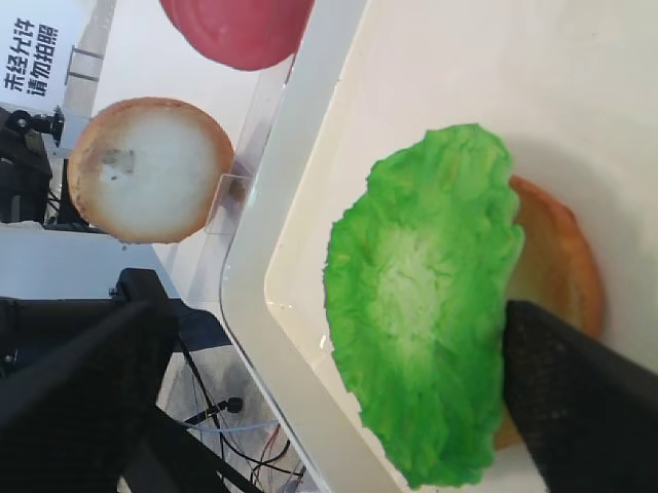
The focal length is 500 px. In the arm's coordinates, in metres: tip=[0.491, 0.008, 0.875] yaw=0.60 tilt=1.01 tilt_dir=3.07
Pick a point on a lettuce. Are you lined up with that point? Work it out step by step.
Lettuce: at (422, 298)
Going straight down, the gripper lands at: (387, 332)
Error right in the picture: about 0.012 m
Error up in the picture: about 0.009 m
Picture right, in the arm's axes = (cos(yaw), sin(yaw)) = (cos(0.60), sin(0.60)) = (0.825, 0.565)
Picture up, in the arm's axes = (-sin(yaw), cos(yaw)) = (-0.565, 0.825)
Move = error right * picture right + error up * picture up = 0.012 * (0.825, 0.565) + 0.009 * (-0.565, 0.825) = (0.005, 0.014) m
New position = tip + move = (0.491, 0.008) + (0.005, 0.014) = (0.496, 0.022) m
Distance to move = sqrt(0.005^2 + 0.014^2) = 0.015 m
Lined up (within 0.02 m)? 0.015 < 0.02, so yes
